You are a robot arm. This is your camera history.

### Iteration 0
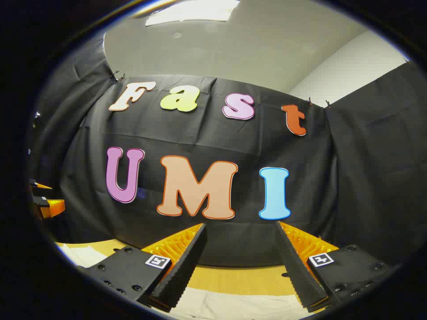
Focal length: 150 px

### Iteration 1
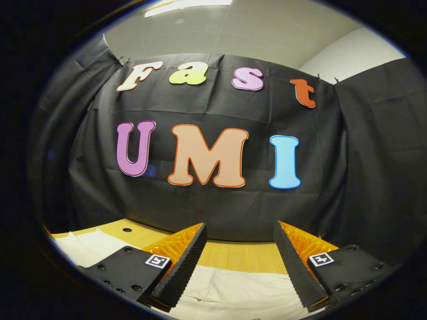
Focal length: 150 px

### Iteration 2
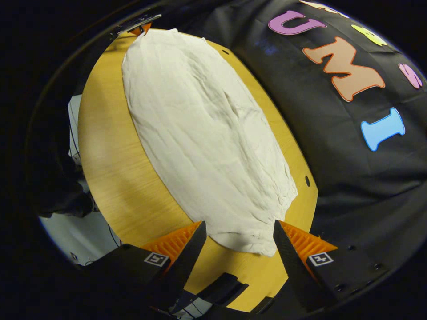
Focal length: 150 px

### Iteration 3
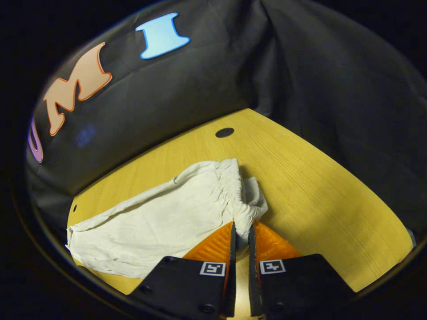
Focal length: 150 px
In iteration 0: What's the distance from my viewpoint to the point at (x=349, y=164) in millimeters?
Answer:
675
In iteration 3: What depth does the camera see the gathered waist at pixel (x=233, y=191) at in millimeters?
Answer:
168
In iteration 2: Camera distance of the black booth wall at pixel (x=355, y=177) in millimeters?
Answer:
474
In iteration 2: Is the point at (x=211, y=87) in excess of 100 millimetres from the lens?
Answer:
yes
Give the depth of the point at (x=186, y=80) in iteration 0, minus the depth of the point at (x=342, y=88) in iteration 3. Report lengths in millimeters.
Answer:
661
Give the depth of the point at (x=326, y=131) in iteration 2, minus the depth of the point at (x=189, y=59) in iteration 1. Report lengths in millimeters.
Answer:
-297
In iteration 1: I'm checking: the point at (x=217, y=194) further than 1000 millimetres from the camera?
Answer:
no
